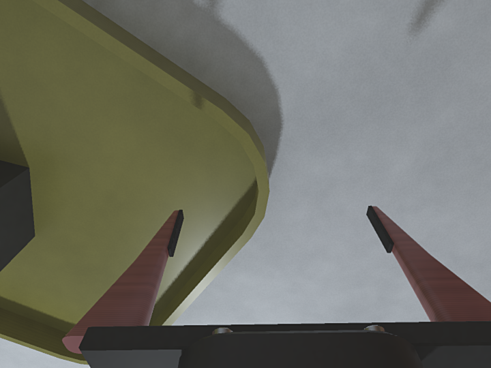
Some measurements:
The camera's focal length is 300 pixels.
(1) Is the gripper pointing at pixel (381, 82) tightly enough, meaning within 5 centimetres? Reply YES or NO.
Solution: NO
(2) How far away from the fingertips is pixel (25, 82), in cm? Digits only.
Solution: 13.3
(3) For alignment with pixel (455, 102), what lateral step should the arm take, in cm?
Solution: right by 8.9
(4) Checking: how far is pixel (455, 102) from my camera right now, in cm? Digits only.
Solution: 14.4
(5) How far past the fingertips, in the pointing direction, is pixel (381, 82), in cm? Digits only.
Solution: 4.5
